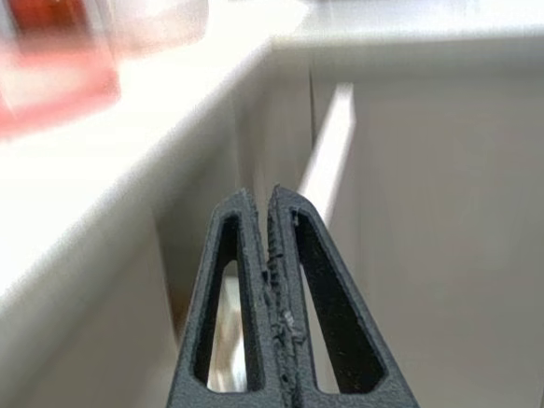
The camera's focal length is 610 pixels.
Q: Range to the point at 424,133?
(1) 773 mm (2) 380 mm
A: (1)
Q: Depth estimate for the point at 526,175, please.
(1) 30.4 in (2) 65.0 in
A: (1)
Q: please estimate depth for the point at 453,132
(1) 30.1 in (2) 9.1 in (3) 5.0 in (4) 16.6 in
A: (1)
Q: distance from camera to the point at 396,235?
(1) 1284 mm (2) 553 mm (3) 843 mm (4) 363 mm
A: (3)
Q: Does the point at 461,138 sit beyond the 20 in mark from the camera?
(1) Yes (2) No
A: (1)
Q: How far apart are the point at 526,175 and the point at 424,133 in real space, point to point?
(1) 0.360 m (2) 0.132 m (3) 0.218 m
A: (2)
